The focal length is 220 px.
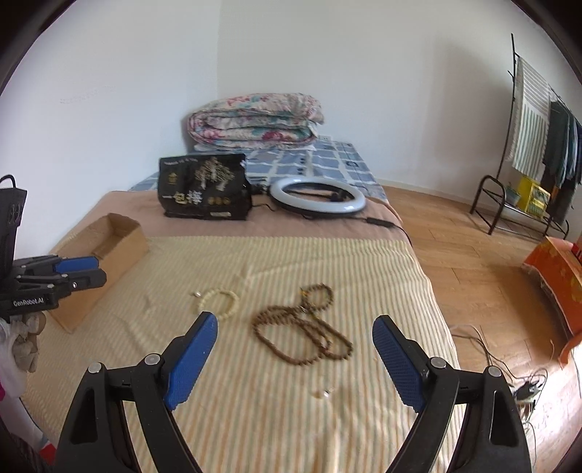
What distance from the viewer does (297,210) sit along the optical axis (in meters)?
0.499

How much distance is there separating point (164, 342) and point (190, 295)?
3.47 inches

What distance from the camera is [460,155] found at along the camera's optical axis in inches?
52.79

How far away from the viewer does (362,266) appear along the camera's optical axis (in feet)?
1.222

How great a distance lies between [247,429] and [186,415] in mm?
70

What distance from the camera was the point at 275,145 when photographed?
1112 millimetres

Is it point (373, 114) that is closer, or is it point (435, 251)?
point (435, 251)

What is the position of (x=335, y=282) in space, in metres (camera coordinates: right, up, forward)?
(0.066, -0.047, 0.342)

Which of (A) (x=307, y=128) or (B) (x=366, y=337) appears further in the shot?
(A) (x=307, y=128)

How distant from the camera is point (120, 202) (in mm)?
577

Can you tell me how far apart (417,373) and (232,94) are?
5.929 ft

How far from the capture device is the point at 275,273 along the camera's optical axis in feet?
1.176

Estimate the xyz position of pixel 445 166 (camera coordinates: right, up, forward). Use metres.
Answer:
(1.265, 0.714, 1.439)

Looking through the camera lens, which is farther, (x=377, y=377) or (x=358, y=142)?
(x=358, y=142)

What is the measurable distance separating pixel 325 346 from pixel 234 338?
0.115 metres

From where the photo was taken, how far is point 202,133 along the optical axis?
3.445 feet

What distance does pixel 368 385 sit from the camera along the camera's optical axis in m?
0.215
